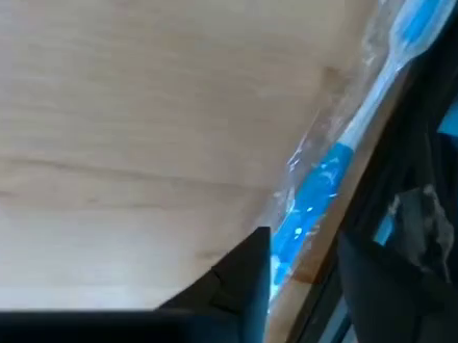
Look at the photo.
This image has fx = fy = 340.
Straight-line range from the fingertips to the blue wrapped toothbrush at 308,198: 1 in.
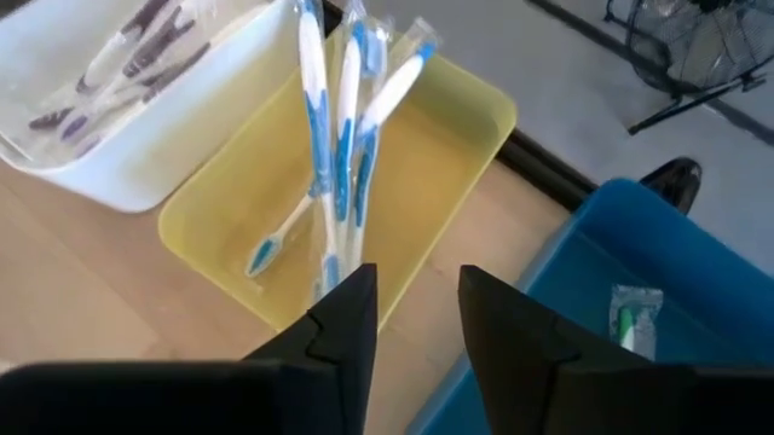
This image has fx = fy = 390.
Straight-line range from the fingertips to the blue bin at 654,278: 9 in.
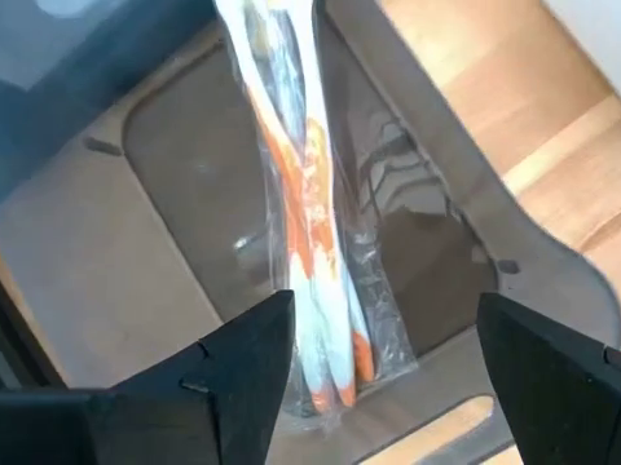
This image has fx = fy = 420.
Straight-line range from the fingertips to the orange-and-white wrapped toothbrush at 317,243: 2 in.
